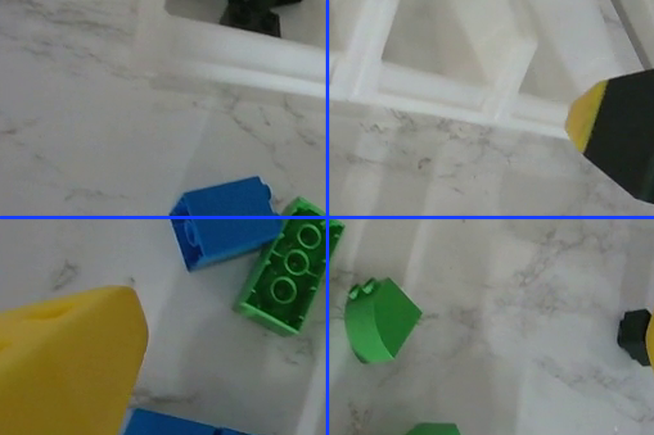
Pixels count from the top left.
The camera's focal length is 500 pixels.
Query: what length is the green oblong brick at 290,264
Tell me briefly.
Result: 6.6 centimetres.
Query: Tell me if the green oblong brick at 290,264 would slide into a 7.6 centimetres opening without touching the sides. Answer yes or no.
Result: yes
